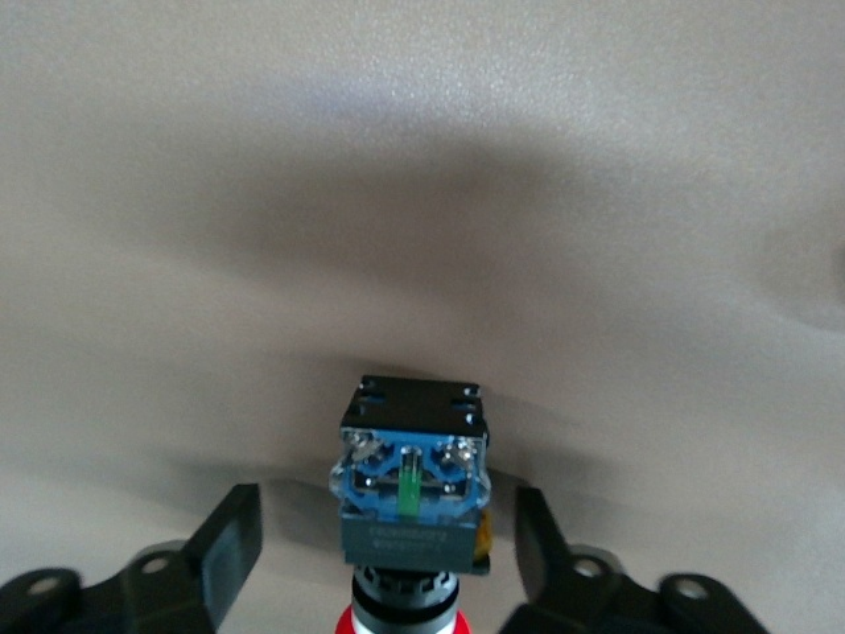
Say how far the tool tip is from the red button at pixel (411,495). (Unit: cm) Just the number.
5.0

